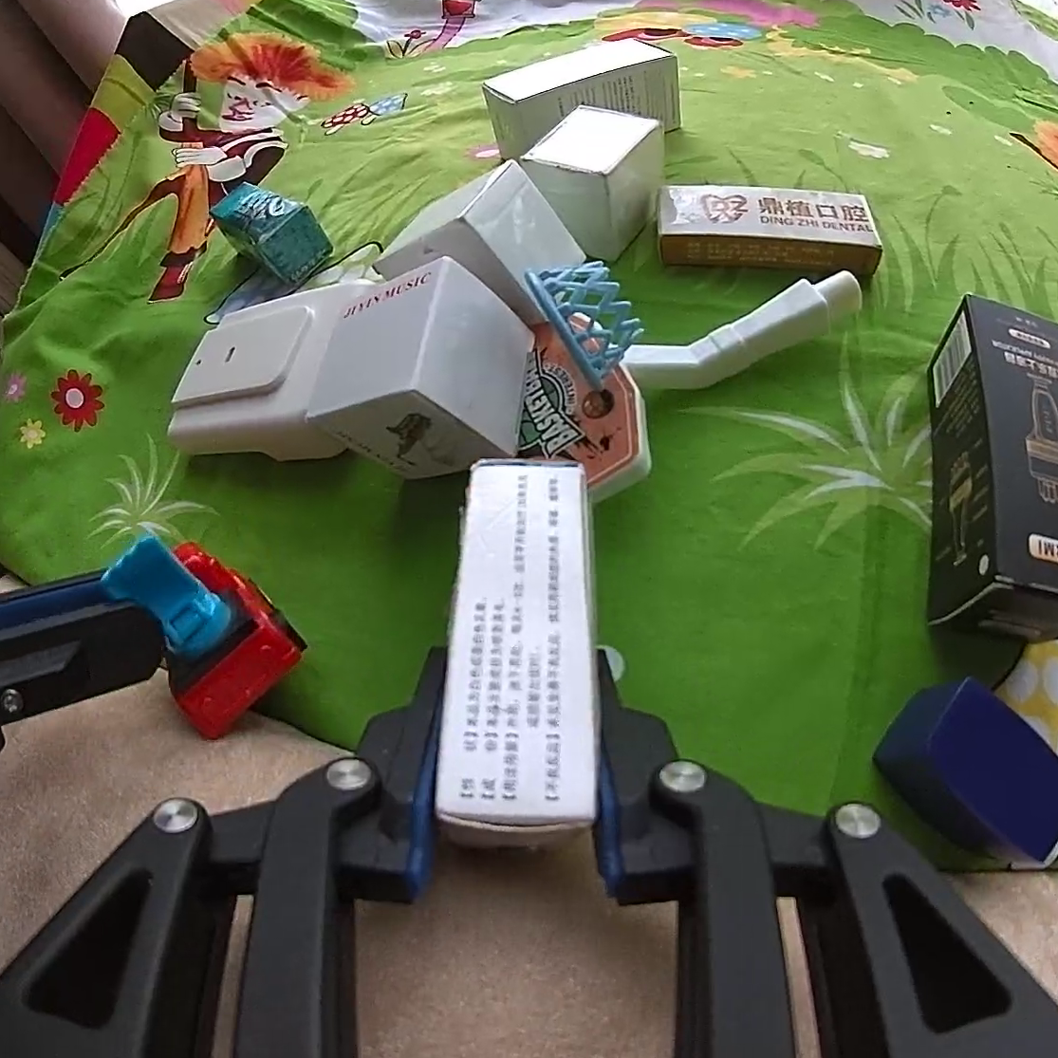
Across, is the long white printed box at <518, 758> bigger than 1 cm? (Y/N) Y
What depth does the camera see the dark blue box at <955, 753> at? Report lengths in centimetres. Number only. 8.7
